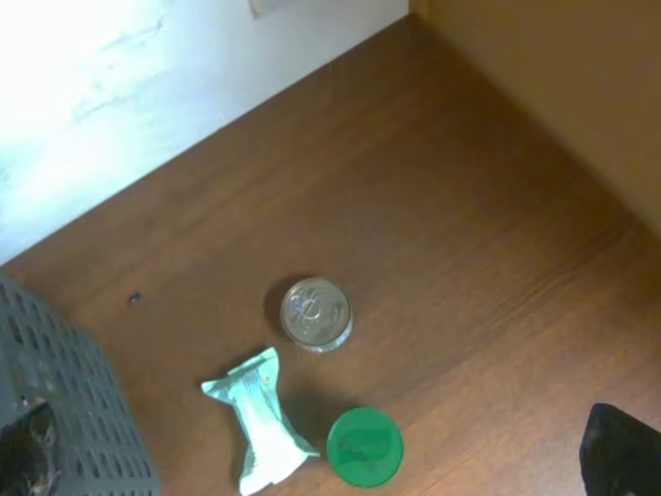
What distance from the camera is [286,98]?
69.0cm

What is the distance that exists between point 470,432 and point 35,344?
39.6cm

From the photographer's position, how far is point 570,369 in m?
0.52

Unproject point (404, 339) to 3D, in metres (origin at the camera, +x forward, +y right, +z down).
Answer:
(0.549, 0.079, 0.098)

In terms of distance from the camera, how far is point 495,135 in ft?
2.08

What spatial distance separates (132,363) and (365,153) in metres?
0.37

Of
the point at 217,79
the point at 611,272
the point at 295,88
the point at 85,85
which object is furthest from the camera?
the point at 295,88

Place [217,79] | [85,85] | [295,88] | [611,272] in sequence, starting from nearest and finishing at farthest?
[85,85] → [611,272] → [217,79] → [295,88]

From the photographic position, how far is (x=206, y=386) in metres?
0.53

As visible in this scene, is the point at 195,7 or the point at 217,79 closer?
the point at 195,7

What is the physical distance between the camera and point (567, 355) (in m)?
0.53

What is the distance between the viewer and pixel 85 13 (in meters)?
0.46

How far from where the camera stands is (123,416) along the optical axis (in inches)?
19.52

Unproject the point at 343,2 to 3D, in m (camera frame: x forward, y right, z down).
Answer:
(0.633, 0.016, -0.308)

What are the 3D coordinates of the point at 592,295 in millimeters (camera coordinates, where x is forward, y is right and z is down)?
(545, 280, 51)

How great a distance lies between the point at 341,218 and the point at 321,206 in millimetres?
31

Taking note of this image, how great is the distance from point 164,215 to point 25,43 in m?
0.25

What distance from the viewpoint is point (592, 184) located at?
23.41 inches

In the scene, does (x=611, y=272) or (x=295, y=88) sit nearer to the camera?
(x=611, y=272)

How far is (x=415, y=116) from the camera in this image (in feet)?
2.16

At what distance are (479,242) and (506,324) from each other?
3.81 inches

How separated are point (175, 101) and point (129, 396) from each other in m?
0.34

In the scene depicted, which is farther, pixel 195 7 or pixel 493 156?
pixel 493 156
